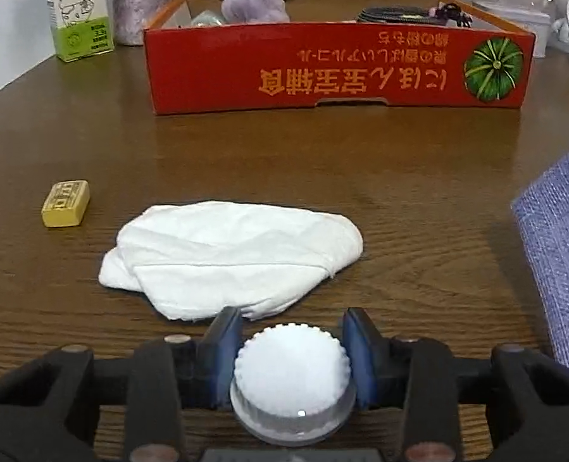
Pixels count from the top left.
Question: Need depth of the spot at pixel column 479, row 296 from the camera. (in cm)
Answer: 19.3

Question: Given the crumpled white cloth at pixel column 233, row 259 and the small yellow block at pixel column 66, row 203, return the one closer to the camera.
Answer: crumpled white cloth

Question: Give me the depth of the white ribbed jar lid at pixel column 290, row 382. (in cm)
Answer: 12.1

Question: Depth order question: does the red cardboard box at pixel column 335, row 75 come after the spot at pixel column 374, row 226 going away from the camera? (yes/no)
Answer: yes

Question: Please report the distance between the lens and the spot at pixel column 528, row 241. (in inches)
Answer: 7.6

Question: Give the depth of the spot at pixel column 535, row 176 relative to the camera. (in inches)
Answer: 11.0

